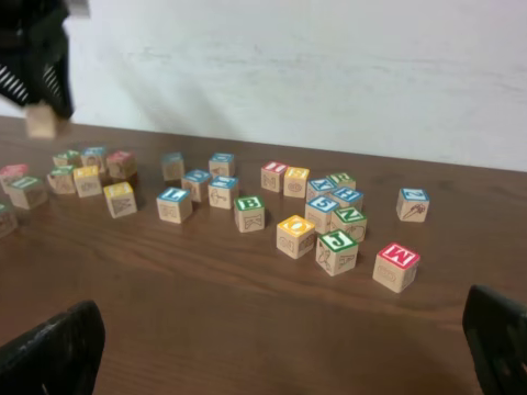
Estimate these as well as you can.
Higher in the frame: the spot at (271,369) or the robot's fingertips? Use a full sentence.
In the frame, the robot's fingertips appear higher than the spot at (271,369).

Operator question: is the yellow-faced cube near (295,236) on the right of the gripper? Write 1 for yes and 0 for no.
1

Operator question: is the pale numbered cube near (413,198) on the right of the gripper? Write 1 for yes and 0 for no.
1

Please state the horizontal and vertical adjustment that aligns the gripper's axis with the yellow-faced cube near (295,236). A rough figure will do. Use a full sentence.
To center the yellow-faced cube near (295,236) on the tool axis, the gripper moves 2 centimeters to the right and 12 centimeters down.

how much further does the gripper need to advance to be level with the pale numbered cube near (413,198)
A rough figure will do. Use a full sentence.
In the gripper's forward direction, the gap from the tips to the pale numbered cube near (413,198) measures 32 centimeters.

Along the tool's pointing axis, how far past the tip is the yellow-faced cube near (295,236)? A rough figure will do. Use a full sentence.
In the pointing direction, the distance still to close between the jaws and the yellow-faced cube near (295,236) is 24 centimeters.

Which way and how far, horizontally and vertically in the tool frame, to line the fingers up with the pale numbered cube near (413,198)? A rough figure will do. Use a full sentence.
The alignment correction needed for the pale numbered cube near (413,198) in the tool frame is 17 centimeters to the right and 11 centimeters down.

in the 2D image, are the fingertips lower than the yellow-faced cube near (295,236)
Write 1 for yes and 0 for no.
1.

